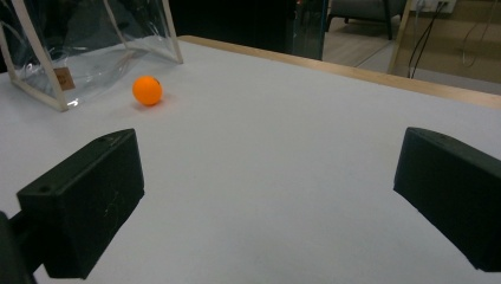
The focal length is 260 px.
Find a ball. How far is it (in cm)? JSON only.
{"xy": [147, 90], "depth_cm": 35.3}
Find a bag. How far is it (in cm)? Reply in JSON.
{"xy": [89, 53], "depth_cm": 53.4}
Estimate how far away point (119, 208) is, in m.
0.075
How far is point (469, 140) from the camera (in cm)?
26.4
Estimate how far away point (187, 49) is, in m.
0.590
